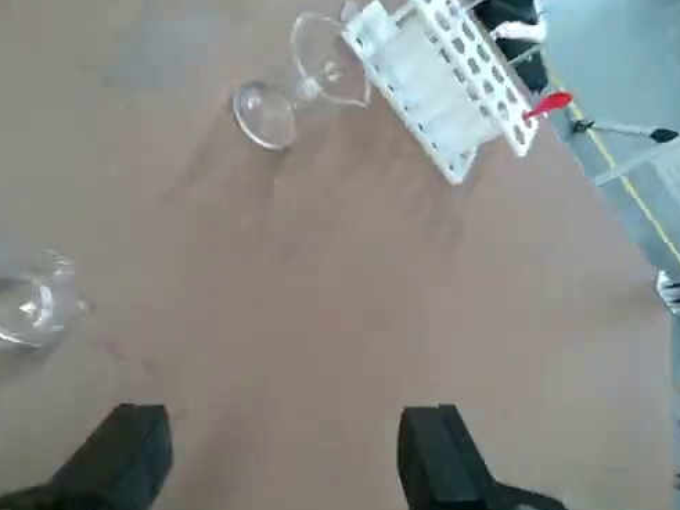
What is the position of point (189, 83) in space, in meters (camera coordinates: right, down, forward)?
(-0.125, -0.141, 0.436)

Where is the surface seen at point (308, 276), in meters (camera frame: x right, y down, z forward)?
(-0.028, 0.019, 0.465)

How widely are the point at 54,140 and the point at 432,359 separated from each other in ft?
1.27

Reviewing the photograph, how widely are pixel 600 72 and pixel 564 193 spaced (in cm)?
286.6

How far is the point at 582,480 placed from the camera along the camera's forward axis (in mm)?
657

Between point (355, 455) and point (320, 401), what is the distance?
0.185 feet

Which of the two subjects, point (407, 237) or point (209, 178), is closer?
point (209, 178)

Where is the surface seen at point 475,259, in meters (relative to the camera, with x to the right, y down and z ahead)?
(0.158, 0.006, 0.631)

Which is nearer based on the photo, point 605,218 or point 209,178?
point 209,178

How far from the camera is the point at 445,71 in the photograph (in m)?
0.56

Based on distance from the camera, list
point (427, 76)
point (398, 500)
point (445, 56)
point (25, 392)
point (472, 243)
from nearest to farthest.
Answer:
point (25, 392) → point (398, 500) → point (445, 56) → point (427, 76) → point (472, 243)

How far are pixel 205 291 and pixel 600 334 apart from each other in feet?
2.03

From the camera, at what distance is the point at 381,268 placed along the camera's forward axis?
1.728ft

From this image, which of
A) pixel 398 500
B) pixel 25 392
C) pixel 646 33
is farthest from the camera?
pixel 646 33

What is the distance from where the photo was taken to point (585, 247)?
82.4 centimetres

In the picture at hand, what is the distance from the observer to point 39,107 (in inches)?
13.89

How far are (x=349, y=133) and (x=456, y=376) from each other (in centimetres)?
27.2

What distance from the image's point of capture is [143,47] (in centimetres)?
41.8

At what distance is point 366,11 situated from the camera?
0.60 meters

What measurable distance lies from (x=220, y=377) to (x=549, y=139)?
671 mm

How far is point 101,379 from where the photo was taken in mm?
336

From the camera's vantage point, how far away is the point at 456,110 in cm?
58.5

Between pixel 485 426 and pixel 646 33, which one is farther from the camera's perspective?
pixel 646 33
